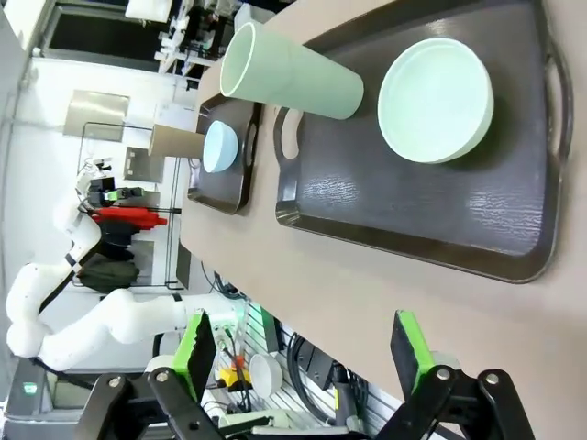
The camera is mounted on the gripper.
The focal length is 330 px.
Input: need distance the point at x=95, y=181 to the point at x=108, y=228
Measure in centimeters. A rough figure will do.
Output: 308 centimeters
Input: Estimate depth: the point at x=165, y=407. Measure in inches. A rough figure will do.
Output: 3 inches
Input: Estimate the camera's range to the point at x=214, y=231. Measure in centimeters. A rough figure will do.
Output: 81 centimeters
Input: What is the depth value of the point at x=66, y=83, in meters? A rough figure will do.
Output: 3.06 meters
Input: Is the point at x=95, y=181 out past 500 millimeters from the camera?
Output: yes
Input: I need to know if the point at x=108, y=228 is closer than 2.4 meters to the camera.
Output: no
